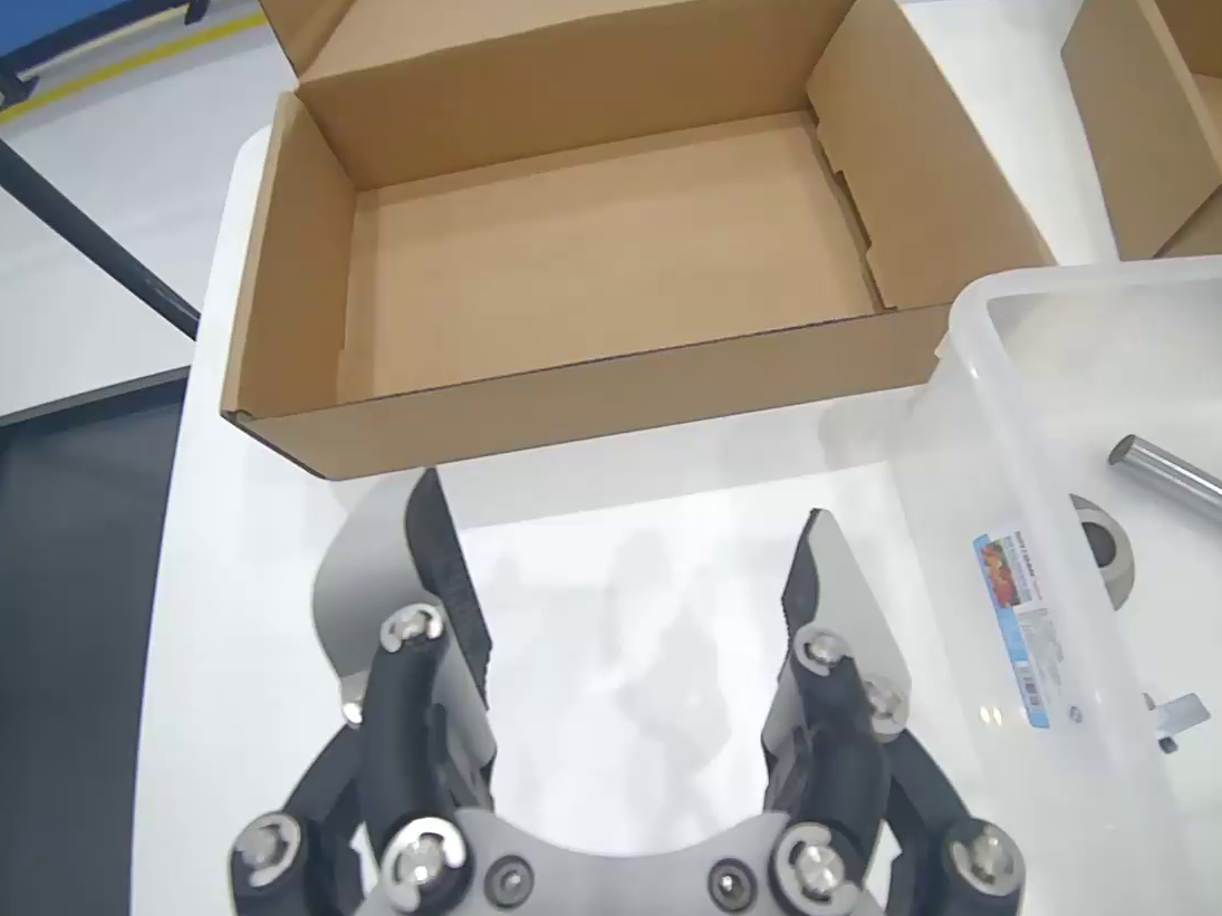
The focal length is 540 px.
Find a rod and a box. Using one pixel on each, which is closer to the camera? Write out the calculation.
Rod: pixel (1162, 471), depth ≈ 21.8 cm
Box: pixel (626, 176), depth ≈ 31.2 cm
Compare the depths: 21.8 < 31.2
Answer: rod
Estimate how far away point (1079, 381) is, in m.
0.204
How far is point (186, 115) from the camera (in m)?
1.160
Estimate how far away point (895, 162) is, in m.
0.254
